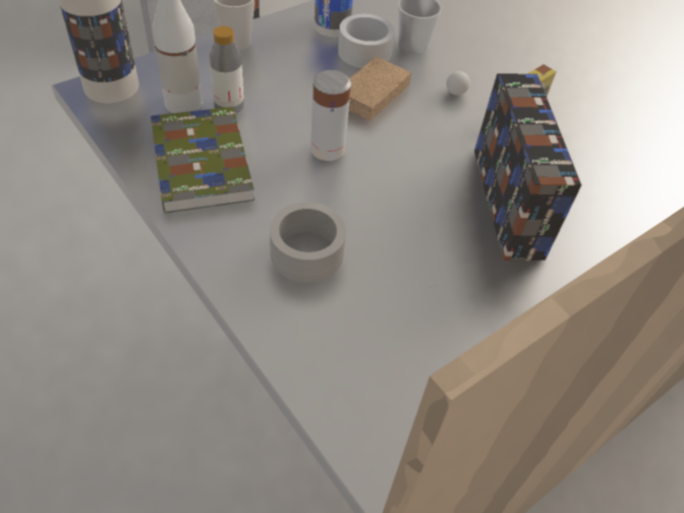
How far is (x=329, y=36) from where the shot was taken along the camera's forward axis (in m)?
1.24

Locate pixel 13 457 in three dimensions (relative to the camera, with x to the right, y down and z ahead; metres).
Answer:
(-0.728, 0.446, 1.483)

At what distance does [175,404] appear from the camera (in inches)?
62.56

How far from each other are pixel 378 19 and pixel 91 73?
0.50m

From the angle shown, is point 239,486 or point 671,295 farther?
point 239,486

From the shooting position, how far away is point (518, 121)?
2.900ft

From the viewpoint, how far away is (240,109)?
1.09 meters

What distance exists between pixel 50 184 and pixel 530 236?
1599 millimetres

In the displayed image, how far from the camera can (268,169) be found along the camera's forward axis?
100.8 cm

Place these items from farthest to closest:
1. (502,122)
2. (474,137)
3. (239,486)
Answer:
(239,486) > (474,137) > (502,122)

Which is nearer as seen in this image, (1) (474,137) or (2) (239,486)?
(1) (474,137)

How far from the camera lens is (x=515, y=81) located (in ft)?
3.08

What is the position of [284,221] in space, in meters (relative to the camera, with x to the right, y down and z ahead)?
(-0.077, -0.047, 0.891)

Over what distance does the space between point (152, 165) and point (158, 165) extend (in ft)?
0.12

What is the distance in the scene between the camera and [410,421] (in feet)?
2.51

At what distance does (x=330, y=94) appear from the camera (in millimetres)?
925

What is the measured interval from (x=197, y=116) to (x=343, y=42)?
1.000 feet

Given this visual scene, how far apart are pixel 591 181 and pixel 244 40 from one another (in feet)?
2.08

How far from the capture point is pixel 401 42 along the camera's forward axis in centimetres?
121.7

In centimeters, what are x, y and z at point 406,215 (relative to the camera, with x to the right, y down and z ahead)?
(9.3, -6.0, 96.8)

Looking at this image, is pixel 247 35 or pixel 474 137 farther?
pixel 247 35

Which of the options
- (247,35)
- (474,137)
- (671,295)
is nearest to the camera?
(671,295)

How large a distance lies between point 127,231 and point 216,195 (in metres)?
1.06
